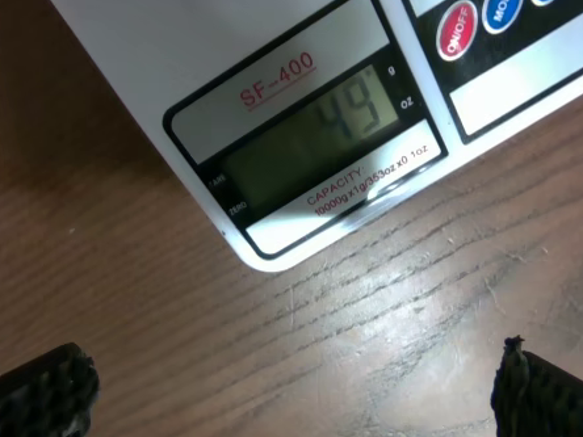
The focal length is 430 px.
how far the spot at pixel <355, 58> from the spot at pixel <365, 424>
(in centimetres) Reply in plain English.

The distance is about 14.7 cm.

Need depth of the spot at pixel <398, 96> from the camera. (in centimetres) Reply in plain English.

Close to 12.5 cm.

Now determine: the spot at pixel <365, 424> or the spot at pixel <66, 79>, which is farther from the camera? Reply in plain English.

The spot at pixel <365, 424> sits farther back.

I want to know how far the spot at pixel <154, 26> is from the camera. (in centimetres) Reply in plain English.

Depth: 11.3 cm.

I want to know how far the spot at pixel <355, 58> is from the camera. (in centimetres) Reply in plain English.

Looks like 12.0 cm.

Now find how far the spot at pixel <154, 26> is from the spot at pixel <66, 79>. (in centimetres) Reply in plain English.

About 4.4 cm apart.

